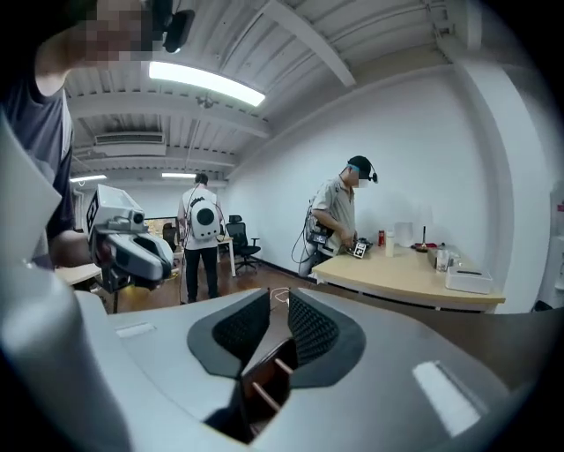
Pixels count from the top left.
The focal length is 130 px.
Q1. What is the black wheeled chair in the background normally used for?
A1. It is normally used for sitting on while working at a desk.

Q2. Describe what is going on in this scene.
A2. Three people are in a bright indoor room, seen through a wide fisheye lens with the gripper's jaws in the foreground. One person stands close by on the left, one has their back to the camera and wears a white pack, and one in a dark cap stands at a table holding a device. The table has several small items on it, and an office chair stands in the background.

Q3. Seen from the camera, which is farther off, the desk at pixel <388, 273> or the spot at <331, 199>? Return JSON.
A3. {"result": "spot at <331, 199>"}

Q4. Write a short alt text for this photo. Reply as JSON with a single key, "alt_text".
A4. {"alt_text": "Fisheye view from a gripper in a white-walled room, with three people and a wooden-topped table holding small items."}

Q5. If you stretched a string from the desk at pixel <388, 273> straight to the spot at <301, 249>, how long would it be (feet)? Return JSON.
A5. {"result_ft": 5.3}

